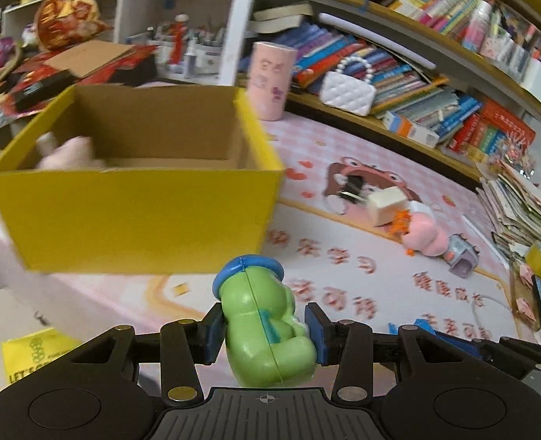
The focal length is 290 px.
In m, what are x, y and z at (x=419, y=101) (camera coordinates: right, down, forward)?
(0.393, -0.321, 0.650)

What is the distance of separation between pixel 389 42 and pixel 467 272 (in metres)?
0.552

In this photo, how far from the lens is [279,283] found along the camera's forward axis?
0.446ft

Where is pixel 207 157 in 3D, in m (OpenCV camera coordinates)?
(-0.094, -0.095, 0.420)

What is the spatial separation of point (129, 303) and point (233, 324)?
15.6cm

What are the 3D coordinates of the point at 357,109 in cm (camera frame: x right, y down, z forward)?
(21.3, -27.3, 65.6)

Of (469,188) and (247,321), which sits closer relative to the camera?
(247,321)

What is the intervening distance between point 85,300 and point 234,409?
0.774 ft

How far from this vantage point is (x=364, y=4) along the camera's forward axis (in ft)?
1.595

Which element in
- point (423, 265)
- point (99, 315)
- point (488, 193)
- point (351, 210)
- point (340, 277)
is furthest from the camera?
point (488, 193)

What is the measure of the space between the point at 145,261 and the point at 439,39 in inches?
29.00

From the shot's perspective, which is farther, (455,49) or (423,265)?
(455,49)

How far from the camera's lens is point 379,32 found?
23.77 inches

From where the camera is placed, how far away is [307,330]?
0.401 feet

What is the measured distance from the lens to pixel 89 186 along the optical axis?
17.4 centimetres

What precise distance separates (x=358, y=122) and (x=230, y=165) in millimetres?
404

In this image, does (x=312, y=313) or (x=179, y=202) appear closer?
(x=312, y=313)

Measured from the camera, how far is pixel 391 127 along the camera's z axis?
2.144 ft

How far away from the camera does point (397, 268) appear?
0.344 metres

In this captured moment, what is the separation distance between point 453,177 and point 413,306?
54.4cm

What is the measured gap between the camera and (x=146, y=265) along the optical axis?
24.3 cm

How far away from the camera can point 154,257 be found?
0.781ft

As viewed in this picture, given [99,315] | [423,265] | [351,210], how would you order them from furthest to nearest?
[351,210], [423,265], [99,315]
